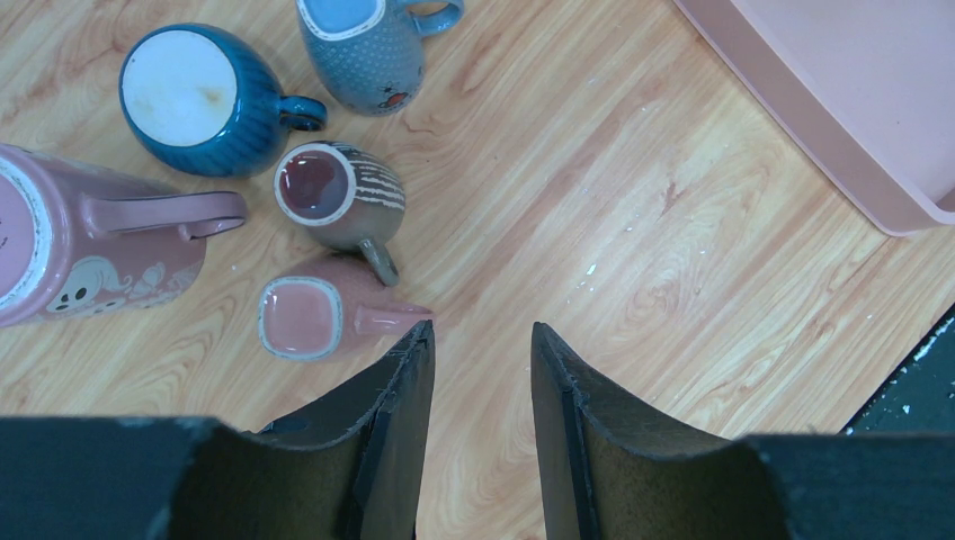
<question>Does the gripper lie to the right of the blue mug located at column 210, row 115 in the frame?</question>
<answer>Yes</answer>
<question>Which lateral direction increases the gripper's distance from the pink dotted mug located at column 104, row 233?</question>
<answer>Right</answer>
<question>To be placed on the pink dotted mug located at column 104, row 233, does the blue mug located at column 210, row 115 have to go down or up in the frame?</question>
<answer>Down</answer>
